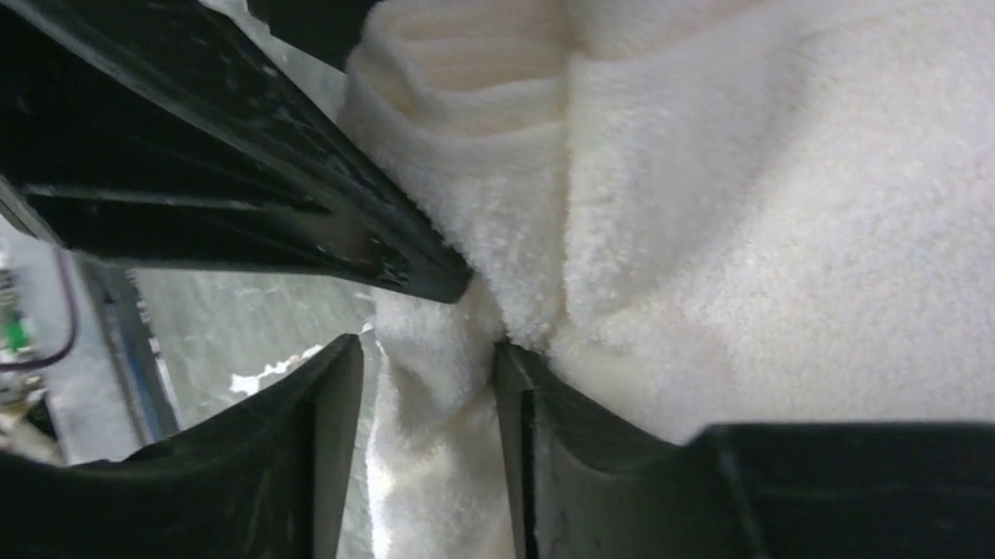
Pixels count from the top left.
Operator: distance from camera to the towel seen at [685, 142]? Measure in centimeters. A rough figure will do. Digits only.
Robot: 9
Operator: Which way is the towel seen at [685, 142], left or right of the gripper jaws?
Robot: right
